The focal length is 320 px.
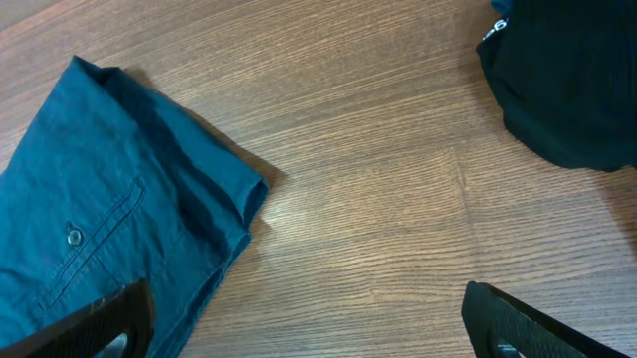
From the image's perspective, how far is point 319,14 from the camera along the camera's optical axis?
0.275 m

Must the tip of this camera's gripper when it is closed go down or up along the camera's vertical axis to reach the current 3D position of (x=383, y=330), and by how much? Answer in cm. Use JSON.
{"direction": "down", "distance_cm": 7.2}

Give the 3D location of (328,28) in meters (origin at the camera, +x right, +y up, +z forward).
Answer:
(0.011, 0.126, 0.271)

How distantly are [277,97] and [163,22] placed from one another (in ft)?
0.504

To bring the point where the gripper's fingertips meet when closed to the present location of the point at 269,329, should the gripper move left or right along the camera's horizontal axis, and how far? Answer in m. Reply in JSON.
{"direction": "left", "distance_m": 0.035}

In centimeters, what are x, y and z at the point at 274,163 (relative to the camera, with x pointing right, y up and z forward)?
(-3.4, 1.2, 26.6)

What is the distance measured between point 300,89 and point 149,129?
13.9cm

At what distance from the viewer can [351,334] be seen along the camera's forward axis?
0.231 meters

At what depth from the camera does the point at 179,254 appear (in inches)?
10.40

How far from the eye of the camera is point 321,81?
266mm

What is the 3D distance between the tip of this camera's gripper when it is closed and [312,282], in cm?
15.5

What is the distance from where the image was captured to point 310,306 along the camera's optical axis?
24.1cm

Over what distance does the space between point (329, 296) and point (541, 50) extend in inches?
8.53

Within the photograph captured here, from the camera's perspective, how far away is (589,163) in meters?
0.192

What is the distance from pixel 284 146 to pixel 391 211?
0.100 meters

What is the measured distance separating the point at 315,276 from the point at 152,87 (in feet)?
0.773

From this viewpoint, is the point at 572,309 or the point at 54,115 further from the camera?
the point at 54,115

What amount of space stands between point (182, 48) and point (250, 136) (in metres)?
0.119

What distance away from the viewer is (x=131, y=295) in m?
0.082

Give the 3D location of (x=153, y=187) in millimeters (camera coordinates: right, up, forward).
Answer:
(-137, -8, 272)

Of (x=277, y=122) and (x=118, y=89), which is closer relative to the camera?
(x=277, y=122)

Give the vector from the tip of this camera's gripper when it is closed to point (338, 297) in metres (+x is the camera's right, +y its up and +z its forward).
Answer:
(0.017, -0.053, 0.142)

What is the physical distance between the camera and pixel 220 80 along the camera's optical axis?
29.2 cm

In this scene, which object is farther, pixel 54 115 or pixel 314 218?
pixel 54 115

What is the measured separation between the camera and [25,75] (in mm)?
361
